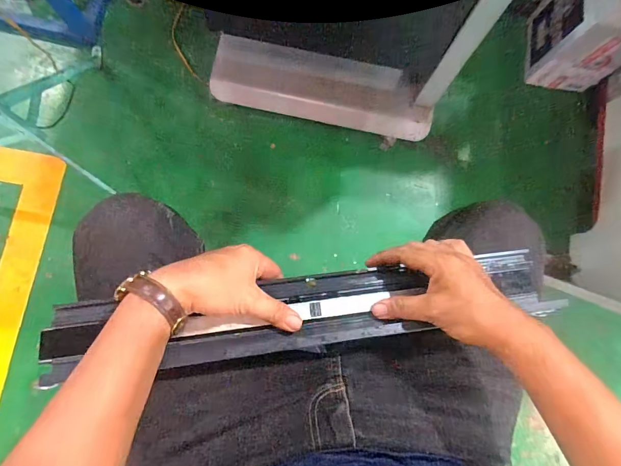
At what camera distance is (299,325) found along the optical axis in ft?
1.21

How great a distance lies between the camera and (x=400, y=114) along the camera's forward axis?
112.7cm

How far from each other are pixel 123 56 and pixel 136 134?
0.963ft

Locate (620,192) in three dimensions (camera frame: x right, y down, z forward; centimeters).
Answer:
(91.0, -11.9, 105.3)

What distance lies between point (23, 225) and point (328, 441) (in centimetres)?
114.8

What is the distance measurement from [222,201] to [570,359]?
38.30 inches

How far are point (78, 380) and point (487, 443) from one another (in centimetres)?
41.0

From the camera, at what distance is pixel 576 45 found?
3.599ft

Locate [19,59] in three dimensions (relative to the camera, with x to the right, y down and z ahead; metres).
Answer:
(-0.956, -0.570, 1.176)

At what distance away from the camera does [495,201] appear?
498 millimetres

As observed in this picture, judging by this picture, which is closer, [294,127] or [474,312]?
[474,312]

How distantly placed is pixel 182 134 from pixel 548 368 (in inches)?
44.66

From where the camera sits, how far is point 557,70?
121.6cm

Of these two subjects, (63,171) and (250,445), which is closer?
(250,445)

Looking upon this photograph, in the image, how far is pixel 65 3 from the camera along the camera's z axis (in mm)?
1113

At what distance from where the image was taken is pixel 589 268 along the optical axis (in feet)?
3.68

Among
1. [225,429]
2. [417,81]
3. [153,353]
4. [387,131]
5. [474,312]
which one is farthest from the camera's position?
[387,131]

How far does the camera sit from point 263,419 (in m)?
0.38

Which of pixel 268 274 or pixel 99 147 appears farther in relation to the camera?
pixel 99 147

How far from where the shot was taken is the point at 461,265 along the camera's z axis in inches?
14.23

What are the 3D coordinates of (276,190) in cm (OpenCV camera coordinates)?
(-11.3, -13.8, 117.2)

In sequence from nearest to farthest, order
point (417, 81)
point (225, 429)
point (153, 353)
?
point (153, 353) < point (225, 429) < point (417, 81)

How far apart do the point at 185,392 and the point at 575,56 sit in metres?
1.45
